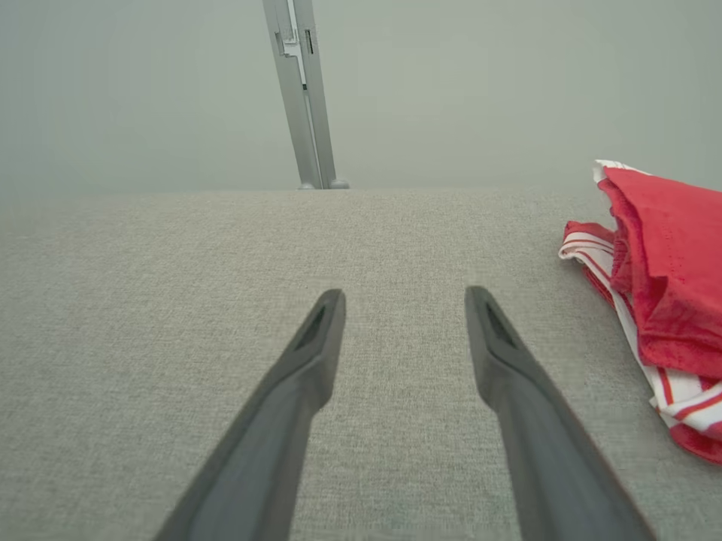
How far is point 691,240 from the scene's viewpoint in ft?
0.598

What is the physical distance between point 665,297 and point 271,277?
0.243m

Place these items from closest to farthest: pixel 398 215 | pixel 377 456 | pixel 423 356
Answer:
pixel 377 456, pixel 423 356, pixel 398 215

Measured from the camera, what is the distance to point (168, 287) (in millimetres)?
286

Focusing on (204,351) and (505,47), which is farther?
(505,47)

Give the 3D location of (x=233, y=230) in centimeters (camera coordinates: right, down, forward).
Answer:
(-11.6, -3.7, 35.2)

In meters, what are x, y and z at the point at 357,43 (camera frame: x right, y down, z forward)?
(-0.005, -0.378, 0.615)

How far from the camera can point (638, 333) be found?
19.2 centimetres

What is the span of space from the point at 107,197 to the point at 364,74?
43.8 centimetres

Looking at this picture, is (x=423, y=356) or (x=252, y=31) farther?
(x=252, y=31)

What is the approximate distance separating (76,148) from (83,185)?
0.085 metres

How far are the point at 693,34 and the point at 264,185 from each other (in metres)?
0.801

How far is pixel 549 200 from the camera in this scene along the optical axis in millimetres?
367

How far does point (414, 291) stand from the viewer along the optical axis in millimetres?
260

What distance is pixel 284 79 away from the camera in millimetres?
661

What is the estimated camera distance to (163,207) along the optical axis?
16.72 inches

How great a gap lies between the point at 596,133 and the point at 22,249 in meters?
0.831

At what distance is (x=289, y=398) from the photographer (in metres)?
0.080

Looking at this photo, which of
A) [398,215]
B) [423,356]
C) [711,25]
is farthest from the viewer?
[711,25]

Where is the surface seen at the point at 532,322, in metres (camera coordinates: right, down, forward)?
(0.109, 0.033, 0.228)

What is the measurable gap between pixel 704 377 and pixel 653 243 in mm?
73

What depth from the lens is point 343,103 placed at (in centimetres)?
67.8

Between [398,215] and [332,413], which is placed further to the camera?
[398,215]
